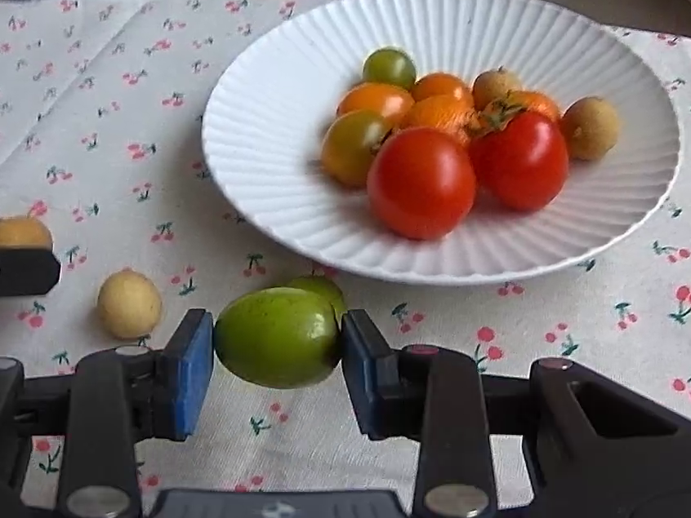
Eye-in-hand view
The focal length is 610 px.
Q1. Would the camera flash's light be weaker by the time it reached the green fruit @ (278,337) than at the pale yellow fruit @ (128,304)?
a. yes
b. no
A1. b

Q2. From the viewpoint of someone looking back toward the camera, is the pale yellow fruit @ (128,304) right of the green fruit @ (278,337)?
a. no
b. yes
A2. b

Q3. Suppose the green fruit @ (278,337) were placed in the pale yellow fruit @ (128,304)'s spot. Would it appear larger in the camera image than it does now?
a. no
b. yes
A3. a

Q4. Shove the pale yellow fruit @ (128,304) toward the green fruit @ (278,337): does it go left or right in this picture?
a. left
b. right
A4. b

